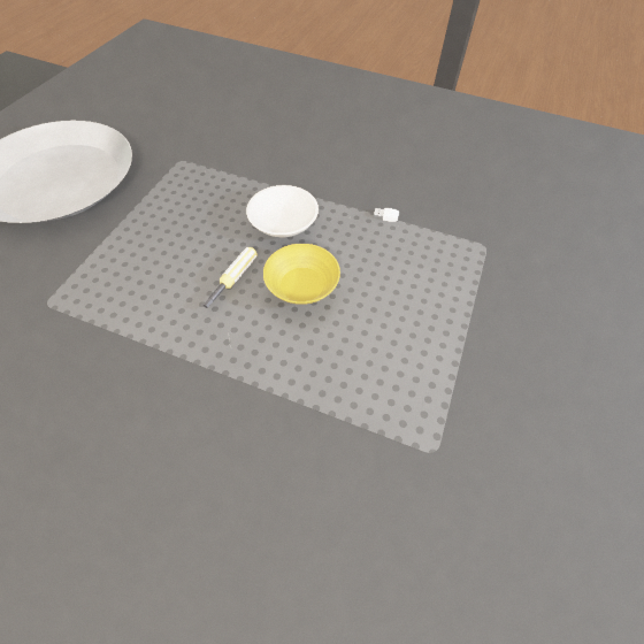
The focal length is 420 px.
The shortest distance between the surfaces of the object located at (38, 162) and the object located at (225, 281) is 19 cm.
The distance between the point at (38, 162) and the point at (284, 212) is 36 cm.
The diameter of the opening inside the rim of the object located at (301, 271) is 8 cm.
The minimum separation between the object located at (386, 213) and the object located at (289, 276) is 10 cm.
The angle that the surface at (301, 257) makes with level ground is 50°.
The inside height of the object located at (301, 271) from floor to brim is 2 cm.
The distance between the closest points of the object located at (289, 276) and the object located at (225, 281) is 3 cm.
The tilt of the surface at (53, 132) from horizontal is 41°.
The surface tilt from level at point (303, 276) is 0°.
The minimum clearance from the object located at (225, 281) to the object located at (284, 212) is 2 cm.
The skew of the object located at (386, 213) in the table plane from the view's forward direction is 79°.
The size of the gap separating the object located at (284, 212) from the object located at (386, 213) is 7 cm.
